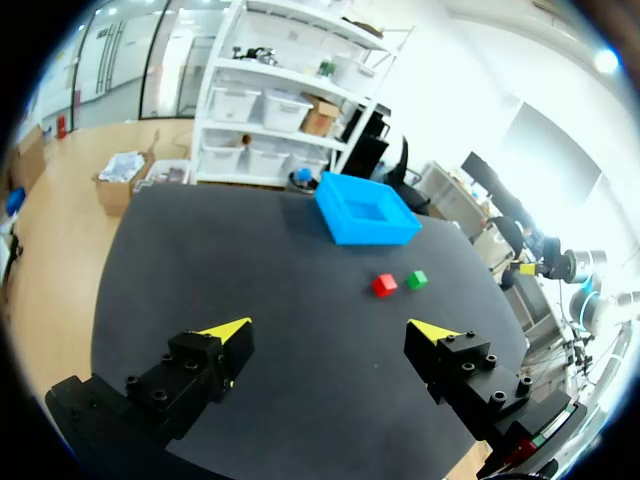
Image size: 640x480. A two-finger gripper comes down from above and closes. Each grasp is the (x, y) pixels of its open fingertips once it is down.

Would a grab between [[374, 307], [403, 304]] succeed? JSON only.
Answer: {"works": false, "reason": "misses"}

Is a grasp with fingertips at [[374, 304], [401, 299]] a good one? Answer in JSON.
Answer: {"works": false, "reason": "misses"}

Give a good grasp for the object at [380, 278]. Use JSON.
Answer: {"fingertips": [[372, 298], [398, 289]]}

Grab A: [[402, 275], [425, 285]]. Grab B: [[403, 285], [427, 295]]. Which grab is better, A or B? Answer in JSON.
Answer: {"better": "A", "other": "slips"}

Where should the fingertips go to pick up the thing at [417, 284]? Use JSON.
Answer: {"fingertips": [[408, 271], [420, 293]]}

